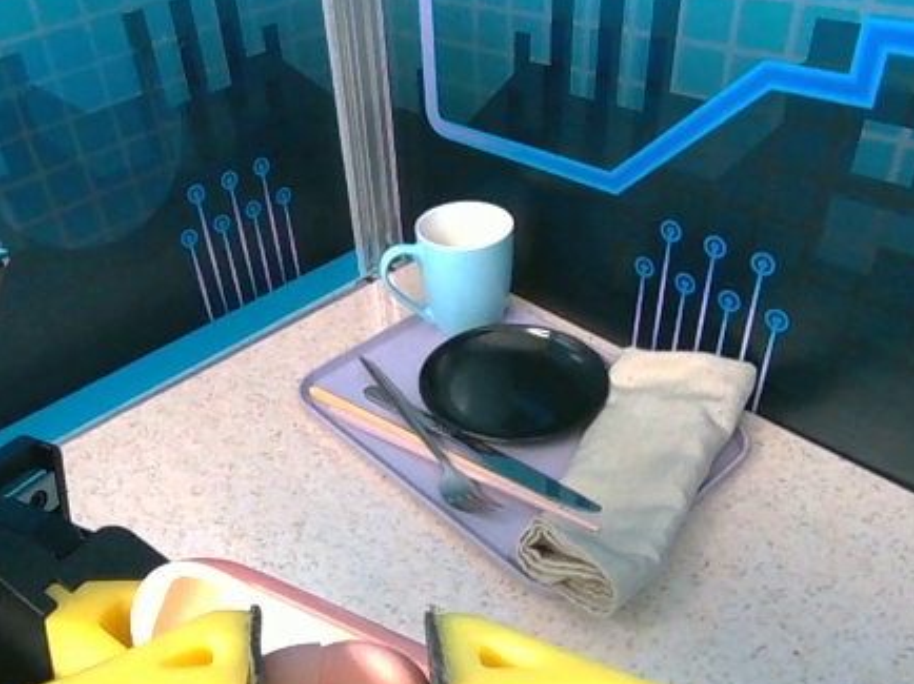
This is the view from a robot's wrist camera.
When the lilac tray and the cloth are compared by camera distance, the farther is the lilac tray.
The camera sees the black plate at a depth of 670 mm.
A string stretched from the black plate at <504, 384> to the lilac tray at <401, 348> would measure 109 mm.
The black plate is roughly 148 mm across.
